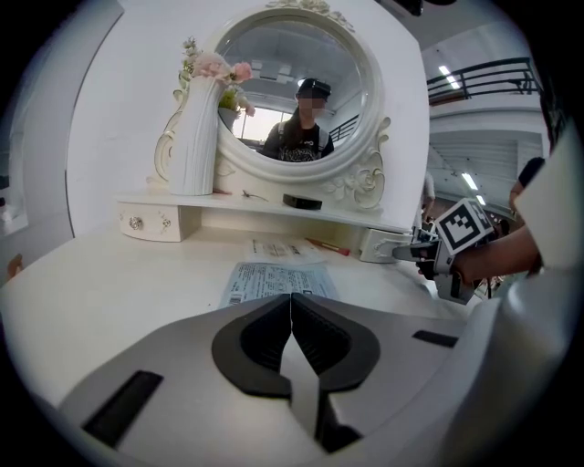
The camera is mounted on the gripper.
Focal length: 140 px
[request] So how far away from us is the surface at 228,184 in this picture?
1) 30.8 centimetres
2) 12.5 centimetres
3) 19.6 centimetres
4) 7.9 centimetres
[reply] 1) 30.8 centimetres
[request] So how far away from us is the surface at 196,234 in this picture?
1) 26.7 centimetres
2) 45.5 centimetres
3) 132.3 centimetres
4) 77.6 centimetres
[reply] 1) 26.7 centimetres
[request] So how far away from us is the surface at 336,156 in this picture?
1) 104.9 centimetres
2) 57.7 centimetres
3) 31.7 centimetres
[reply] 3) 31.7 centimetres
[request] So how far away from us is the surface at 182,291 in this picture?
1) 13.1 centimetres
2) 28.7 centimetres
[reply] 1) 13.1 centimetres
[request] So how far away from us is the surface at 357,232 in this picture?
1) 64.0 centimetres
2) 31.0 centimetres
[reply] 2) 31.0 centimetres
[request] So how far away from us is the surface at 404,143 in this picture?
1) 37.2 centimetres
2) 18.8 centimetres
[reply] 1) 37.2 centimetres
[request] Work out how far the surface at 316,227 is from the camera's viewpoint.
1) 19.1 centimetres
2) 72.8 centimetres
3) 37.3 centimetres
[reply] 3) 37.3 centimetres
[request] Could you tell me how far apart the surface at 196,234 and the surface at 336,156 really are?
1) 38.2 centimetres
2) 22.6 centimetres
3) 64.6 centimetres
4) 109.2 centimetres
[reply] 1) 38.2 centimetres
